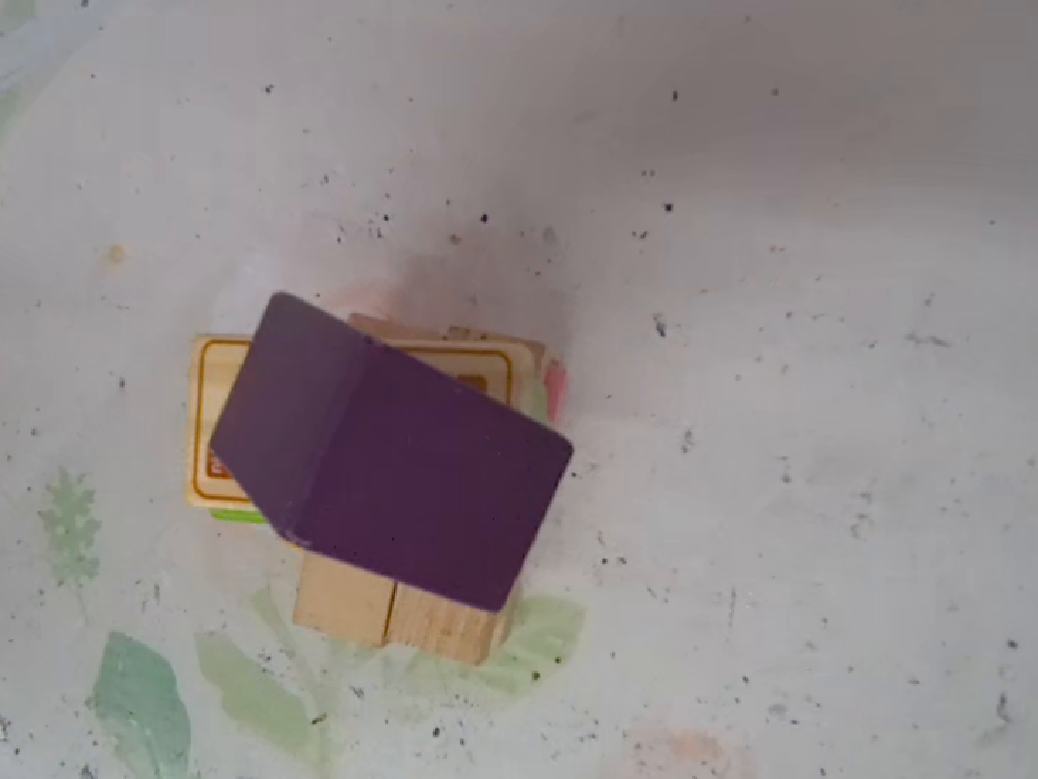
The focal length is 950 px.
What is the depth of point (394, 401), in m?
0.136
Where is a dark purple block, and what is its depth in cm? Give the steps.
Location: (395, 473)
Opposite edges: (233, 389), (533, 539)
Size in the image = √((533 - 233)² + (539 - 389)²) = 335 px
Physical size ≈ 5.4 cm
Distance from the camera = focal length · physical size / size in the image = 950 · 5.4 / 335 = 15.3 cm
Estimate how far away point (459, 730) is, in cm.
27.7
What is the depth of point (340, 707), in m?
0.286
